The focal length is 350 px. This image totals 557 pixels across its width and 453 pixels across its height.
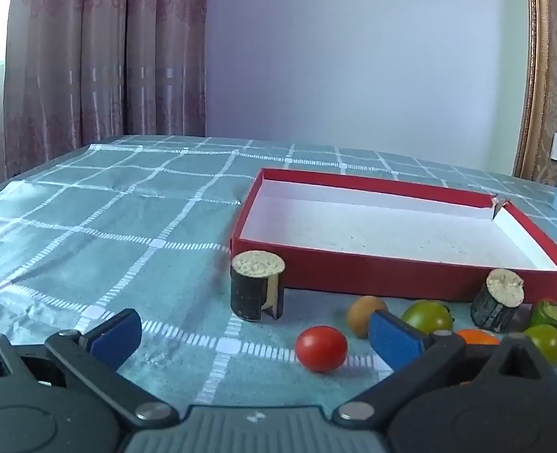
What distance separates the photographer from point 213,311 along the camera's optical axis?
0.214 meters

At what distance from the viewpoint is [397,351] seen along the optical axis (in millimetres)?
112

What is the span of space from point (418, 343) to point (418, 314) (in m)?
0.096

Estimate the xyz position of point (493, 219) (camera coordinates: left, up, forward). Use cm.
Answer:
(-28.6, 0.9, 39.6)

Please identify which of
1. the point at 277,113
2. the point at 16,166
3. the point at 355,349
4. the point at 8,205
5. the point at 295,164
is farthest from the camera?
the point at 277,113

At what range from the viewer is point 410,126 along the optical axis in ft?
3.687

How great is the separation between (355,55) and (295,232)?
1019 millimetres

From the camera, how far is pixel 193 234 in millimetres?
310

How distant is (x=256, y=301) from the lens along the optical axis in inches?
8.07

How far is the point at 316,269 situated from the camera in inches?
9.19

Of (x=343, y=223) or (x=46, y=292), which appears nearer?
(x=46, y=292)

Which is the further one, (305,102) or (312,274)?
(305,102)

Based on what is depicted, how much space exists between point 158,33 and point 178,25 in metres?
0.095

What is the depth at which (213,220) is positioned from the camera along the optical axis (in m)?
0.339

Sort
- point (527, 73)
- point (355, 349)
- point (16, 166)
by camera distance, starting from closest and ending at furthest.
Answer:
point (355, 349), point (16, 166), point (527, 73)

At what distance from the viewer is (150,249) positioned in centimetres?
27.8

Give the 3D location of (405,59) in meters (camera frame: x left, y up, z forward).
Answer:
(-0.445, 0.575, 1.042)

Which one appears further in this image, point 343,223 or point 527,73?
point 527,73

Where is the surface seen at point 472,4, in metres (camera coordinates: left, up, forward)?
(-0.683, 0.759, 0.870)

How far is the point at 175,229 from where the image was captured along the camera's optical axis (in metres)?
0.315

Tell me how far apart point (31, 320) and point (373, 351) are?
21.5 centimetres

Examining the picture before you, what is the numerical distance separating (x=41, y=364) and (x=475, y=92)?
4.203 feet

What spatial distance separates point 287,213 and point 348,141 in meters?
0.945
